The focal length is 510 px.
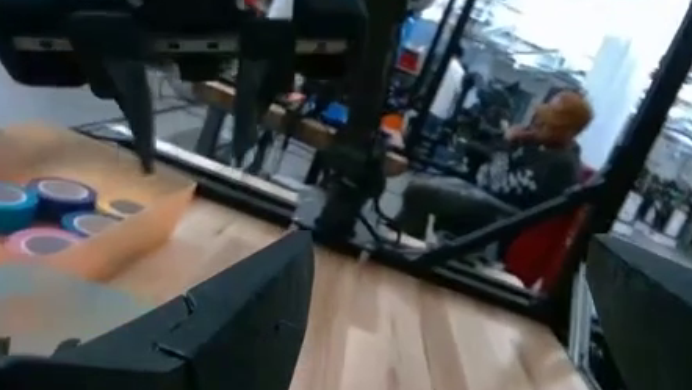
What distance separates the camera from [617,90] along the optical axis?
3986 millimetres

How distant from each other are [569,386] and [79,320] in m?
0.534

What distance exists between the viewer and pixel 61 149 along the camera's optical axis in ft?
2.040

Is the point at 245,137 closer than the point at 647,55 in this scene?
Yes

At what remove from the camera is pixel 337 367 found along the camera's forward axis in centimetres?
47.6

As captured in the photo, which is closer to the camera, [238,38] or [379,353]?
[238,38]

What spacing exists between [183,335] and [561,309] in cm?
81.2

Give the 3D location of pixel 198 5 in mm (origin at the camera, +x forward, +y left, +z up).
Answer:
(280, 78, 102)

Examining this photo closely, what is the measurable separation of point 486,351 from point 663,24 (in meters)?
4.404

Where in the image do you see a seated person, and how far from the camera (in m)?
(533, 166), 2.546 m

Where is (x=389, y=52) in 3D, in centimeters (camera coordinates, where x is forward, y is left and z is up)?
(61.8, -5.4, 17.5)

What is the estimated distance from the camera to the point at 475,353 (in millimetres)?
600

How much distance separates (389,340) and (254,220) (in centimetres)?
28.8

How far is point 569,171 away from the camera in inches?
97.58

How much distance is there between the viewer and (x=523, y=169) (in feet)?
8.459

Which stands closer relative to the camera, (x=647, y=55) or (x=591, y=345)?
(x=591, y=345)

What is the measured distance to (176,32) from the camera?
0.930 feet

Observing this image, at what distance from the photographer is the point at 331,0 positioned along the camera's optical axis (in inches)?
11.05
